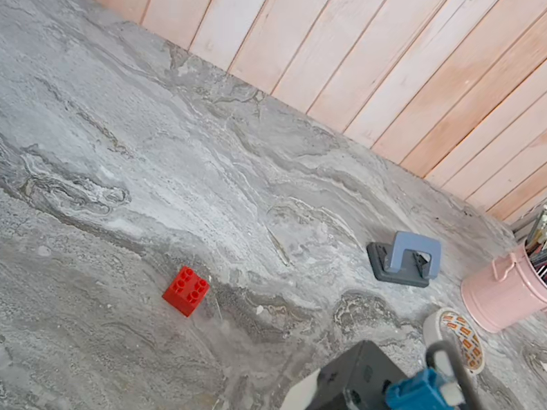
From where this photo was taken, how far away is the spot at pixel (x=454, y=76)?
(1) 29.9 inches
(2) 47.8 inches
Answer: (1) 29.9 inches
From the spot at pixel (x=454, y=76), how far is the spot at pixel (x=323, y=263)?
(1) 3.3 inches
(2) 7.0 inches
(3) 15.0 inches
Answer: (3) 15.0 inches
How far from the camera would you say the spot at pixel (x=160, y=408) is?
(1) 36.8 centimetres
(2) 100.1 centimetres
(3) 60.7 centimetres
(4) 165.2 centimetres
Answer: (1) 36.8 centimetres
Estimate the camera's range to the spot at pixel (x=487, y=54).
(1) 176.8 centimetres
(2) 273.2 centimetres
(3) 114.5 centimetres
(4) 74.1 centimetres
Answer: (4) 74.1 centimetres
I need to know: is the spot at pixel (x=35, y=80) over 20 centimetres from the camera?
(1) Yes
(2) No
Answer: (1) Yes
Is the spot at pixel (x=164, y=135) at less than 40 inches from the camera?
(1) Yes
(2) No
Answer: (1) Yes
